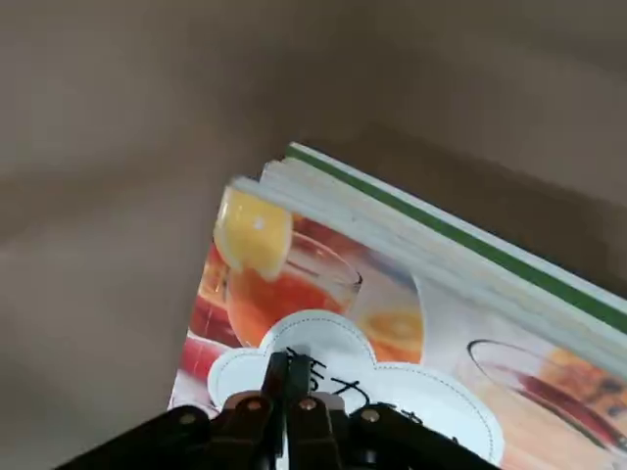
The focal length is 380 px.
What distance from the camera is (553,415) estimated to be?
13.3 centimetres

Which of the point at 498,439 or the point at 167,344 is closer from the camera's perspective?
the point at 498,439

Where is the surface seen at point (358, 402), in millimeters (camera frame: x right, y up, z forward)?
(17, -67, 153)

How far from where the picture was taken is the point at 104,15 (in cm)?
19.4

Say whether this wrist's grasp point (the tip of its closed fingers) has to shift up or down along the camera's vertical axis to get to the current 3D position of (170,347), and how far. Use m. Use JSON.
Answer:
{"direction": "down", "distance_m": 0.020}

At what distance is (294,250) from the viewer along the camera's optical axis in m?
0.143

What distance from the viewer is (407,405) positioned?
14.7 centimetres

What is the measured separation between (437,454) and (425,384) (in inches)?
2.34

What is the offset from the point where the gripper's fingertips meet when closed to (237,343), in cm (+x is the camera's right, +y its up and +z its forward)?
(-2.4, 0.9, 0.6)

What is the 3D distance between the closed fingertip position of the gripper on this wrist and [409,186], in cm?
9.5

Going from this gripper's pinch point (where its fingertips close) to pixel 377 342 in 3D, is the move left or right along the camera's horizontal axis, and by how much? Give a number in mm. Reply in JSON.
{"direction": "right", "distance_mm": 32}

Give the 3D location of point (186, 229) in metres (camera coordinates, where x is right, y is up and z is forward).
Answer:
(-0.075, 0.004, 0.221)

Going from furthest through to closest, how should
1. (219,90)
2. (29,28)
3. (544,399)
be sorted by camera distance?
(29,28) → (219,90) → (544,399)

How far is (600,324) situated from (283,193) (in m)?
0.126

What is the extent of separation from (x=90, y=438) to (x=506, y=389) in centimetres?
34.2

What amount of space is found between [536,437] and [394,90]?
5.76 inches

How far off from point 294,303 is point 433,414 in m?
0.069

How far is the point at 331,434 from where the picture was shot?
9.0 cm

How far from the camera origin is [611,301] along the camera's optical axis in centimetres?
15.4

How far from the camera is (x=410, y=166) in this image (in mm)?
171

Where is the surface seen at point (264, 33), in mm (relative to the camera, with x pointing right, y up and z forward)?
(-23, 93, 173)

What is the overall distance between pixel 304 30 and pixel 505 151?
10.1 cm

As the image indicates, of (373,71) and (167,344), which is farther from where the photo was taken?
(167,344)

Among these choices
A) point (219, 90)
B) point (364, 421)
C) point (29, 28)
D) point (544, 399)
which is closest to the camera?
point (364, 421)

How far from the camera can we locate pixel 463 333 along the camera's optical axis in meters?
0.133

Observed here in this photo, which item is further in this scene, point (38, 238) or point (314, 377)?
point (38, 238)

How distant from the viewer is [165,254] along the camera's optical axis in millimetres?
232
